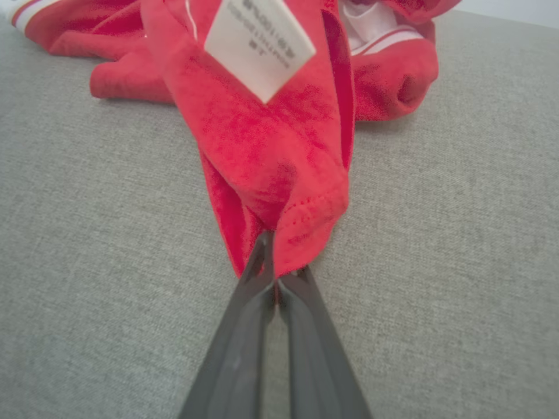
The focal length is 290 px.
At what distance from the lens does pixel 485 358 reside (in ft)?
0.300

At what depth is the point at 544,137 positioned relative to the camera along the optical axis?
0.476 feet

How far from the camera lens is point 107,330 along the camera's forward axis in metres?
0.101

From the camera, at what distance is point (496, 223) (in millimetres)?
118

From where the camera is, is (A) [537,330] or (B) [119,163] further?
(B) [119,163]

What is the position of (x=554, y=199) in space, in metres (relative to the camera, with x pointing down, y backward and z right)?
(-0.004, -0.123, 0.124)

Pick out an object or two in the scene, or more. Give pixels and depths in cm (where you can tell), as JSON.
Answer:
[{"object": "crumpled red knit garment", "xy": [262, 151], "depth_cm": 9.6}, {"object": "white rectangular care label", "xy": [259, 46]}]

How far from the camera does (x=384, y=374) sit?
0.296 feet

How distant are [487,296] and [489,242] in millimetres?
24

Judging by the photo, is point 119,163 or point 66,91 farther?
point 66,91

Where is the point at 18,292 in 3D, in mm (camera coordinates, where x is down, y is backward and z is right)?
(32, -109, -100)

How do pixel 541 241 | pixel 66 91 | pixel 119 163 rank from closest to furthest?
pixel 541 241 → pixel 119 163 → pixel 66 91

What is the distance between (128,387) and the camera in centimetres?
9.3

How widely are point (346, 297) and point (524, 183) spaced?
10.3 cm

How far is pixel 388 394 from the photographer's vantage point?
87 mm

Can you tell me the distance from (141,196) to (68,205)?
0.034 metres

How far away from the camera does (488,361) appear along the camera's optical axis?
0.091 meters

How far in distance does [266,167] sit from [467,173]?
0.101m
